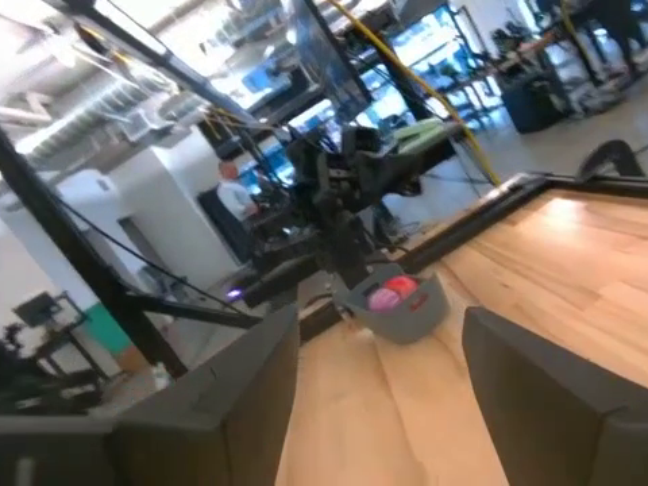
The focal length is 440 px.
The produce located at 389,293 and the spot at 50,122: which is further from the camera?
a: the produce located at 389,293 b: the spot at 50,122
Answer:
b
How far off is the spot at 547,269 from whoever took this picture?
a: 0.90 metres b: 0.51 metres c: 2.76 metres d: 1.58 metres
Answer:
b
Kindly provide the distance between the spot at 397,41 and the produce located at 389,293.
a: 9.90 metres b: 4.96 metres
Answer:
b
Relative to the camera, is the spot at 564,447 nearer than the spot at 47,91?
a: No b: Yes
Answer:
b
